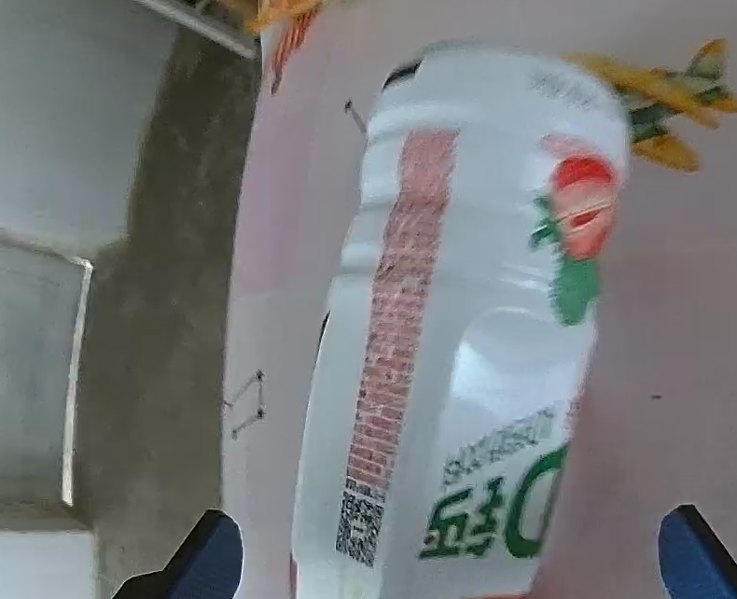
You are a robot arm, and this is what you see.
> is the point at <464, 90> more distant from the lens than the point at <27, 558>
No
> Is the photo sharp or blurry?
Somewhat blurry.
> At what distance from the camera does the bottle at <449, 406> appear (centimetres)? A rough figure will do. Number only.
8
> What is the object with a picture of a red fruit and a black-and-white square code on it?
It is a plastic bottle with a printed label.
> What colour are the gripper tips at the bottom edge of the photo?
They are dark blue and black.
